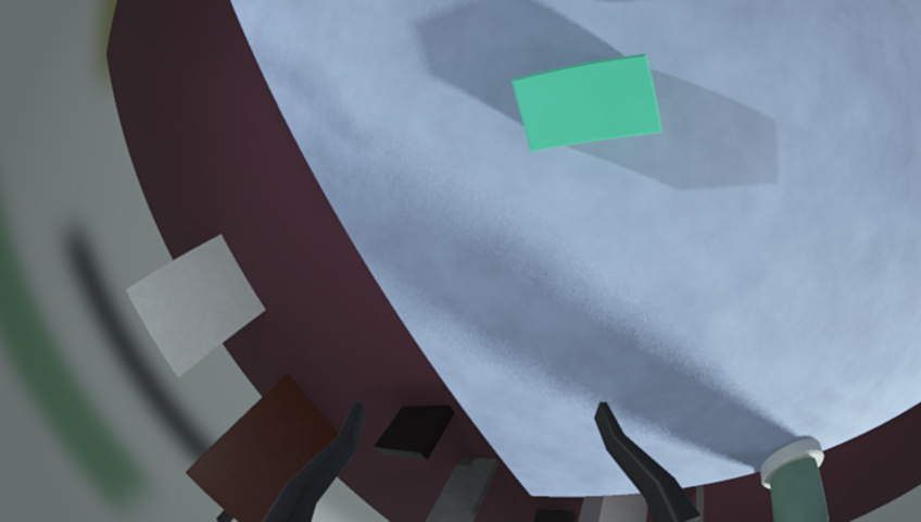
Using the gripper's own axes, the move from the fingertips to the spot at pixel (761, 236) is 0.203 m to the right, 0.068 m up and 0.064 m forward.
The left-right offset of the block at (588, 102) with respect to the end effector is 0.052 m to the right.
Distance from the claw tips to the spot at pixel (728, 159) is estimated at 0.214 m.
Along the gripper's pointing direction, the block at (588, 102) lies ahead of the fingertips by 0.060 m.
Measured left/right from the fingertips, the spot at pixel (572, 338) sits 0.086 m to the right.
